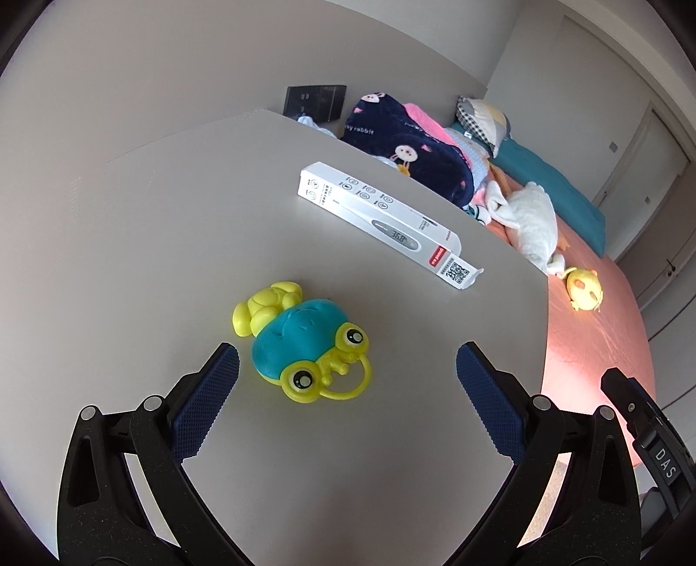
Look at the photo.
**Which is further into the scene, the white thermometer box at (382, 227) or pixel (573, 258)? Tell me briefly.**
I think pixel (573, 258).

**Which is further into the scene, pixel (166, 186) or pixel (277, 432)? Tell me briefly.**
I think pixel (166, 186).

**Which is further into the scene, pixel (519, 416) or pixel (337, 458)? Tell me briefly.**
I think pixel (337, 458).

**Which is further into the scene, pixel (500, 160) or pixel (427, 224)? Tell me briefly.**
I think pixel (500, 160).

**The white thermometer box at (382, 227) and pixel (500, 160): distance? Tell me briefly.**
Looks like 1651 millimetres.

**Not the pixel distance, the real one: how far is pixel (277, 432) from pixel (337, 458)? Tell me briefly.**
Close to 32 millimetres.

